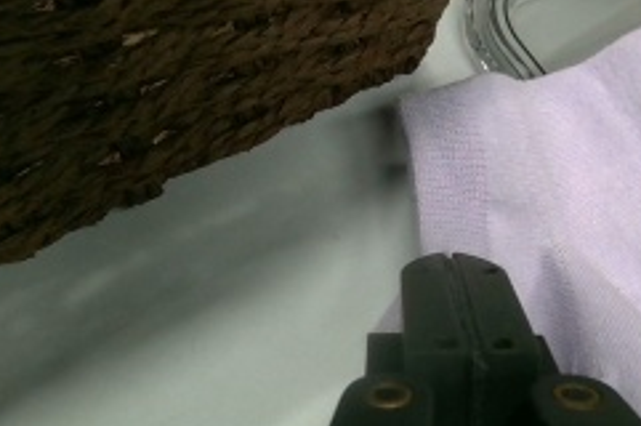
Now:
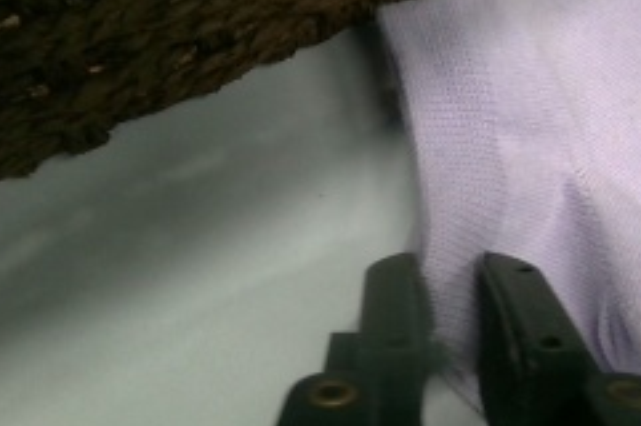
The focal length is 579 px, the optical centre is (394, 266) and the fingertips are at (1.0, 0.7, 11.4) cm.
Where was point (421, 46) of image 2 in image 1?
[429, 131]
